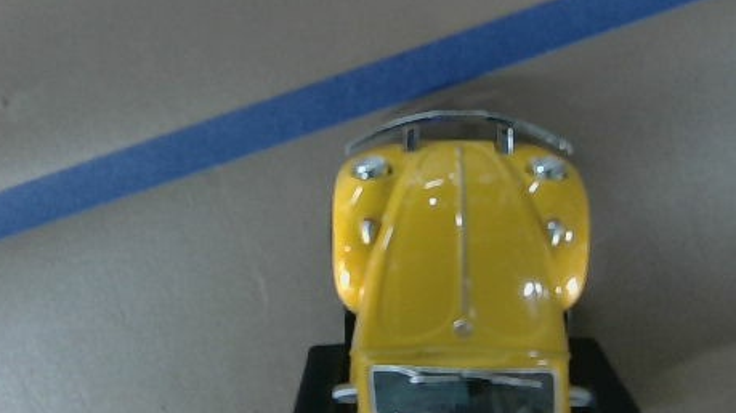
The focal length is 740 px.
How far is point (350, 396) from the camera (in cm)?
12.5
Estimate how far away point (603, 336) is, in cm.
15.9
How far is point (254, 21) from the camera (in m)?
0.161
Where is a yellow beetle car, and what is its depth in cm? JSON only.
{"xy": [462, 226], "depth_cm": 13.0}
